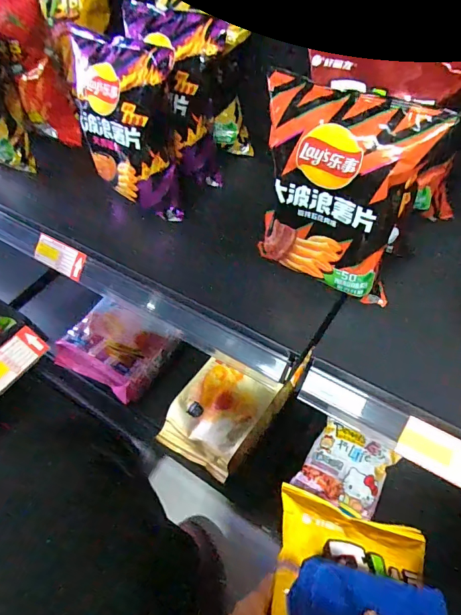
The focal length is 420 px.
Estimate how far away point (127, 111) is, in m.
0.508
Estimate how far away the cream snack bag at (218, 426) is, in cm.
69.9
